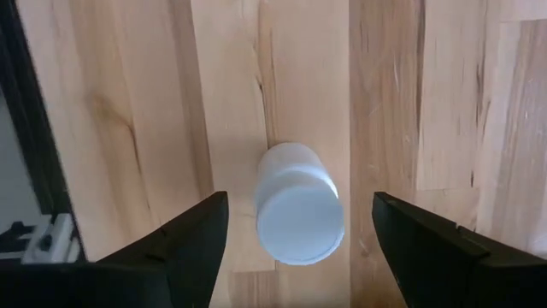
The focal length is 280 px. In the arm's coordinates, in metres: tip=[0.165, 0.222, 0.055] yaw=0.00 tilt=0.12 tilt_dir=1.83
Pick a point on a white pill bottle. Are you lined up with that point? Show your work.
White pill bottle: at (298, 204)
Going straight down, the gripper lands at: (305, 201)
Error right in the image ≈ -0.003 m
Error up in the image ≈ -0.001 m
Image right, in the arm's axes = (cos(yaw), sin(yaw)) = (cos(0.00), sin(0.00)) = (1.000, 0.000)
Image up, in the arm's axes = (-sin(yaw), cos(yaw)) = (0.000, 1.000)
Move = error right × image right + error up × image up = -0.003 × (1.000, 0.000) + (-0.001) × (0.000, 1.000) = (-0.003, -0.001) m
Goal = tip + move = (0.165, 0.222) + (-0.003, -0.001) = (0.162, 0.221) m
Length of the move = √((-0.003)² + (-0.001)²) = 0.003 m
Lined up (within 0.02 m)? 0.003 < 0.02, so yes
